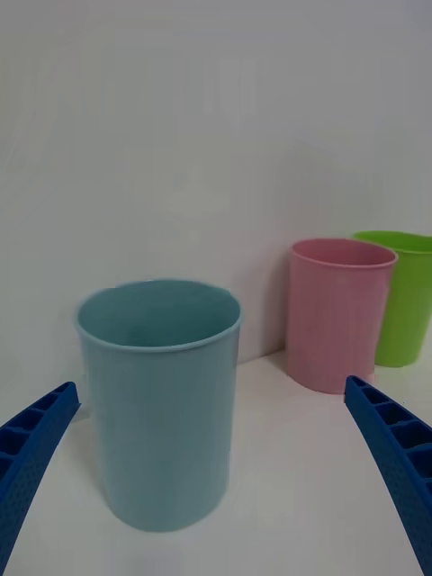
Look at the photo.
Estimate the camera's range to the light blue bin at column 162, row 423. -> 311 mm or so.
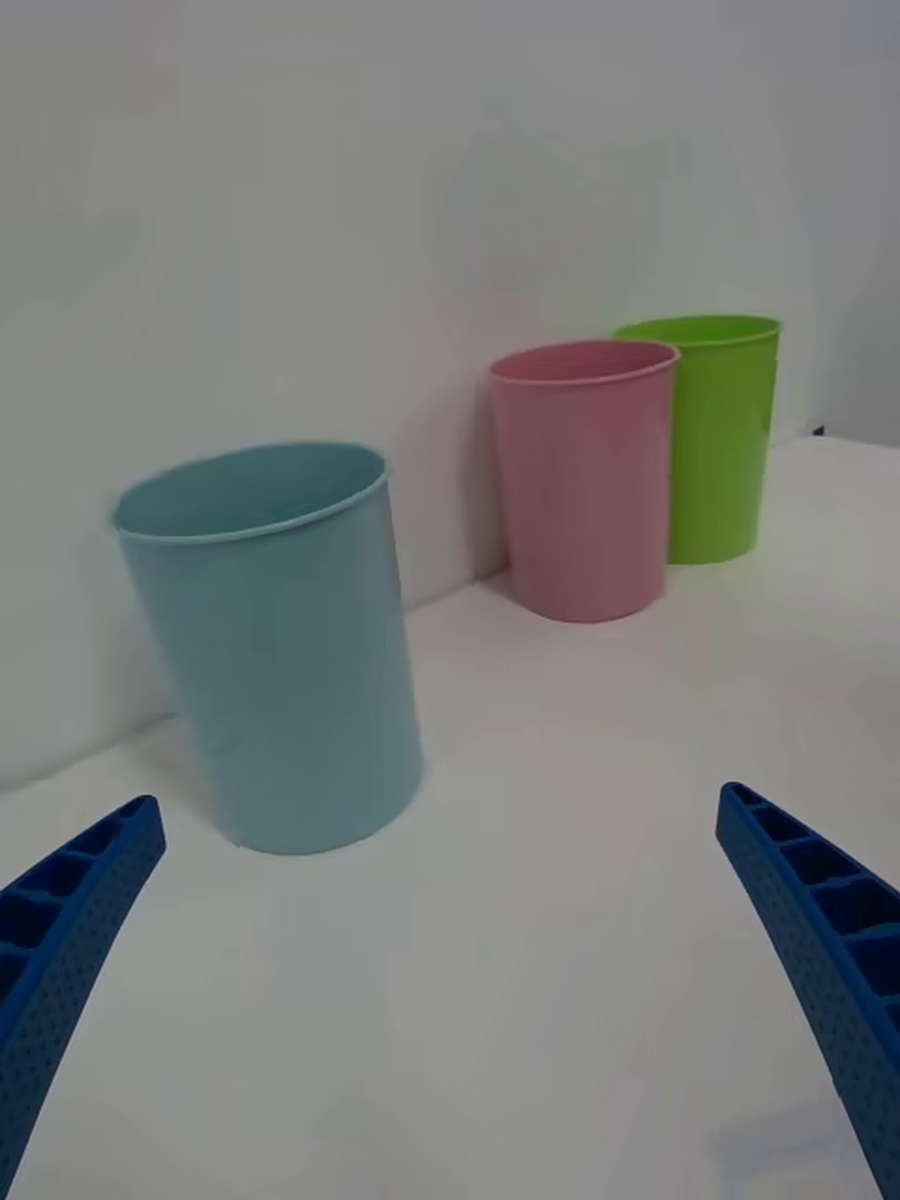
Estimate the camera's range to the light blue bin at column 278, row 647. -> 395 mm or so.
